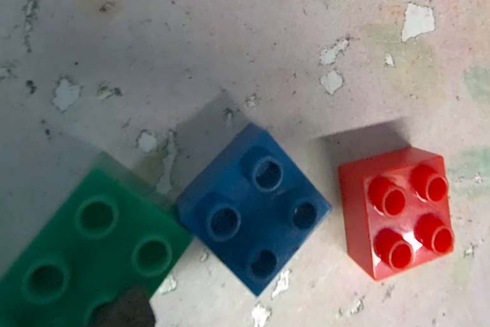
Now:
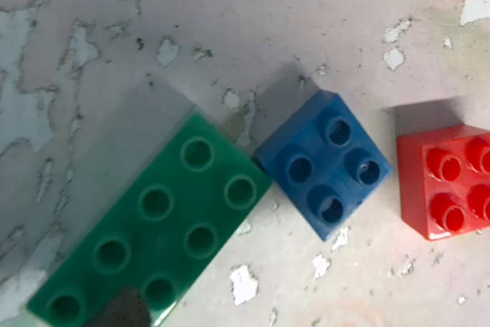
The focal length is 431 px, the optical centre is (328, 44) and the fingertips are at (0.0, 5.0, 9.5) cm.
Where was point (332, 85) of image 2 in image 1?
[264, 116]
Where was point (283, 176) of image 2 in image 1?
[204, 230]
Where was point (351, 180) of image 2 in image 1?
[284, 225]
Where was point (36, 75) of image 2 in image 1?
out of view
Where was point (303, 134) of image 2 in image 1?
[226, 180]
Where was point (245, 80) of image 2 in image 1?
[162, 118]
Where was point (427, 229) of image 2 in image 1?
[373, 268]
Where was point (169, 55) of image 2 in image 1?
[69, 98]
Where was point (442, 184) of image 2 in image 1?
[386, 218]
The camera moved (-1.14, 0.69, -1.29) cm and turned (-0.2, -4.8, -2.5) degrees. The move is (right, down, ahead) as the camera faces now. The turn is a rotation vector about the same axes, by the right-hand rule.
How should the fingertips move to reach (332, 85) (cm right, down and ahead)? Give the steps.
In image 1: (264, 116)
Lens distortion: small
Corrected for the turn = (264, 116) rotated by (0.2, 4.8, 2.5) degrees = (298, 112)
Shift in x = 298 - 332 = -34 px
Pixels from centre = 298 - 328 = -30 px
Depth = (focal length * move right - pixels from centre * move ahead) / shift = (431 * (-1.14) - (-30) * (-1.29)) / (-34) = (-491.34 - 38.7) / (-34) = -530.04 / (-34) = 15.6 cm
Right of the camera = (x - centre x) * depth / focal length = (332 - 328) * 15.6 / 431 = 0.1 cm
Down from the camera = (y - centre y) * depth / focal length = (85 - 44) * 15.6 / 431 = 1.5 cm
Offset = (right, down, depth) - fingertips = (0.1, 1.5, 15.6) - (0.0, 5.0, 9.5) = (0.1, -3.5, 6.1) cm
Between the fingers? no
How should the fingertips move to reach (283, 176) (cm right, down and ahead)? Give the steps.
In image 1: (204, 230)
Lens distortion: small
Corrected for the turn = (204, 230) rotated by (0.2, 4.8, 2.5) degrees = (235, 220)
Shift in x = 235 - 283 = -48 px
Pixels from centre = 235 - 328 = -93 px
Depth = (focal length * move right - pixels from centre * move ahead) / shift = (431 * (-1.14) - (-93) * (-1.29)) / (-48) = (-491.34 - 119.97) / (-48) = -611.31 / (-48) = 12.7 cm
Right of the camera ~ -1.3 cm
Down from the camera ~ 3.6 cm
Offset = (right, down, depth) - fingertips = (-1.3, 3.6, 12.7) - (0.0, 5.0, 9.5) = (-1.3, -1.4, 3.2) cm
Between the fingers? no
